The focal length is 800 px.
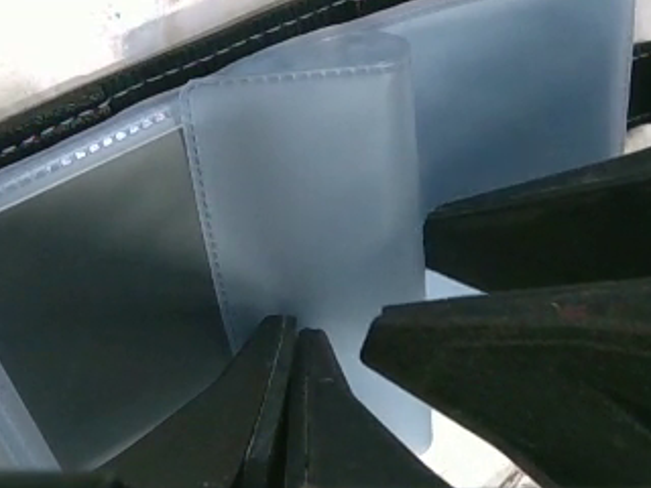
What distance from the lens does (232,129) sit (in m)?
0.12

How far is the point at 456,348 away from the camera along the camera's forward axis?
0.12m

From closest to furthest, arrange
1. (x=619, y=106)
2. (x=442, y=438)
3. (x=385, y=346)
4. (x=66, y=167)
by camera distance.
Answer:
(x=66, y=167) < (x=385, y=346) < (x=619, y=106) < (x=442, y=438)

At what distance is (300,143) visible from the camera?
5.04 inches

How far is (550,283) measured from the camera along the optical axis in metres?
0.15

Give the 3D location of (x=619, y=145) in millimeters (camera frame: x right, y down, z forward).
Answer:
(61, -20, 164)

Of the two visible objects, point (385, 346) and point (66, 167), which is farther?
point (385, 346)

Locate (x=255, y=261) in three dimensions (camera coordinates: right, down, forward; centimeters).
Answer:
(-1.2, 0.3, 13.7)

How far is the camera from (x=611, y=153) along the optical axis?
0.16 metres

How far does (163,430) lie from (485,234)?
7.5 centimetres

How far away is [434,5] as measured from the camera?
0.440ft

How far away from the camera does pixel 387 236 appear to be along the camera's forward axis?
0.14m

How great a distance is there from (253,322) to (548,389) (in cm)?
5.4

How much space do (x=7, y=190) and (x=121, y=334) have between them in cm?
3.2

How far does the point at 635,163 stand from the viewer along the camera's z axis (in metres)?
0.13

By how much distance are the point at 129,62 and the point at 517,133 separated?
7.4 centimetres

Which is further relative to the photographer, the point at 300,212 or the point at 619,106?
the point at 619,106

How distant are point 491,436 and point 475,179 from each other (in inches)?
1.99

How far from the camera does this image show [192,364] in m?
0.14

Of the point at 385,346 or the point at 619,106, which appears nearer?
the point at 385,346

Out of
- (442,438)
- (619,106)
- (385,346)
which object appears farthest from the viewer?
(442,438)

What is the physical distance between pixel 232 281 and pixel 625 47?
0.277 feet

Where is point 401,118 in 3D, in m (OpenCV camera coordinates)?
(0.013, -0.021, 0.133)
